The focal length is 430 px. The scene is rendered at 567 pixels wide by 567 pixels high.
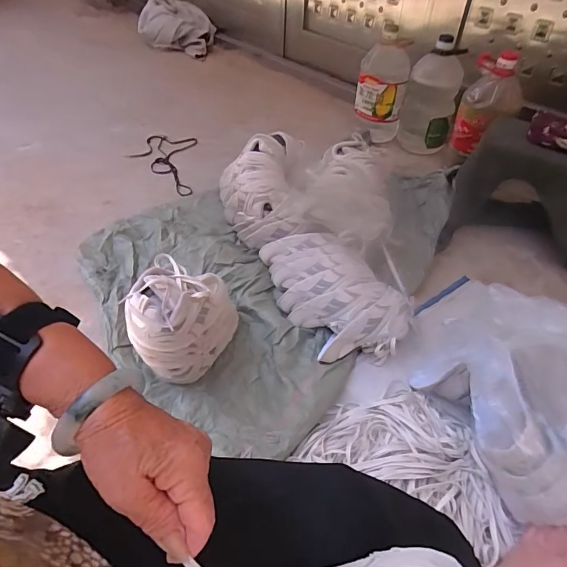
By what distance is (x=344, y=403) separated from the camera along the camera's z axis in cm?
81.3

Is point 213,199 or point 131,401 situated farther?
point 213,199

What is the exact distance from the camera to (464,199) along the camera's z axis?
1.16 m

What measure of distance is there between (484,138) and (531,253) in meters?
0.32

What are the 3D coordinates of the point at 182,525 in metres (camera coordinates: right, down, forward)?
(-0.061, 0.147, 0.261)

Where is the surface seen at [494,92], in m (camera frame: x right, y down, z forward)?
(0.577, -0.522, 1.182)

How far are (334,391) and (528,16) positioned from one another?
1235 millimetres

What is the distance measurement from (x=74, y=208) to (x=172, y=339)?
826mm

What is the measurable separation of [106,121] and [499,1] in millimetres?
1436

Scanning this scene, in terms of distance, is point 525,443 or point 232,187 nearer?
point 525,443

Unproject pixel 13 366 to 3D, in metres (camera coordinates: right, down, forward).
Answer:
(-0.162, 0.050, 0.258)

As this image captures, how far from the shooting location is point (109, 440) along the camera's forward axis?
24.7 centimetres

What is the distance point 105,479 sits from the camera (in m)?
0.24

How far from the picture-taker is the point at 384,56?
1.36m

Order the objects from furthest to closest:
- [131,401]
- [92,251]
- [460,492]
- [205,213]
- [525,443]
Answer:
[205,213] > [92,251] > [460,492] > [525,443] > [131,401]

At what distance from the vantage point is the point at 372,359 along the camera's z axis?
34.78 inches

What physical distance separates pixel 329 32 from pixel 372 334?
1476 mm

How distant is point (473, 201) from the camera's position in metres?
1.16

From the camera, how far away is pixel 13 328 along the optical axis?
26.3 cm

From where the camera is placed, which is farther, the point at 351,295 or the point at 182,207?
the point at 182,207

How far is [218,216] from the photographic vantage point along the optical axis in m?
1.18

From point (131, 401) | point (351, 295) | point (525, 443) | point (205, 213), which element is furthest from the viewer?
point (205, 213)

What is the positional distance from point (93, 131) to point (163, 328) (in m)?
1.37
